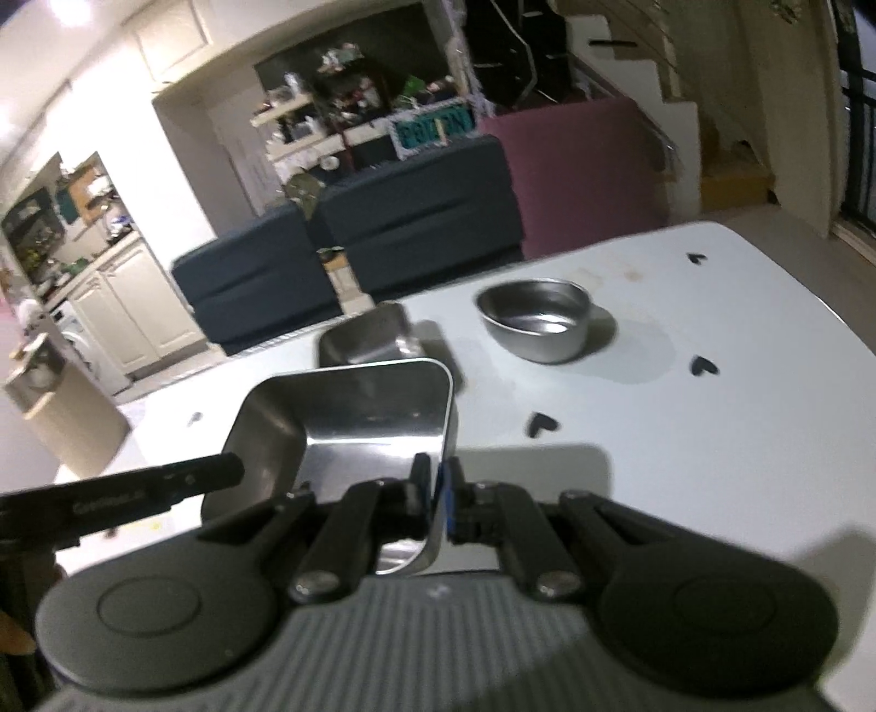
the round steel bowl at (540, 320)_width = 0.096 metres
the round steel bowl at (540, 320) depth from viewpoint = 0.409 metres
